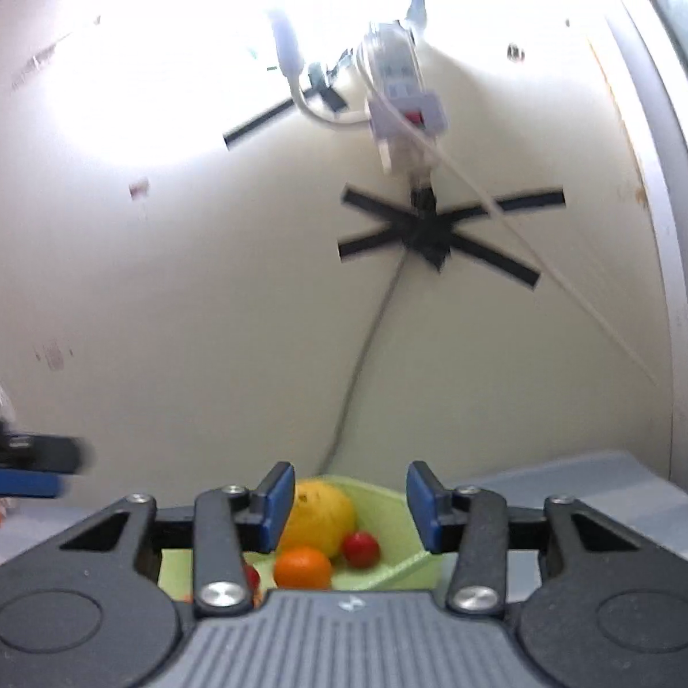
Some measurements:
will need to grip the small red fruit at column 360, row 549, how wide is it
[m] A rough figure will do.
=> roughly 0.03 metres
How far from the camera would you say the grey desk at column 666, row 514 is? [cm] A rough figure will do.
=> roughly 24 centimetres
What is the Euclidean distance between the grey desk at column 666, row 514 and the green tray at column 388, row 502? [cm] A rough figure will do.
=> roughly 21 centimetres
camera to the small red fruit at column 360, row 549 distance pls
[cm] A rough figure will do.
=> roughly 28 centimetres
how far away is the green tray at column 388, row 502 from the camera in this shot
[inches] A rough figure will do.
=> roughly 11 inches
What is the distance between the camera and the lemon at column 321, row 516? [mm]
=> roughly 283 millimetres
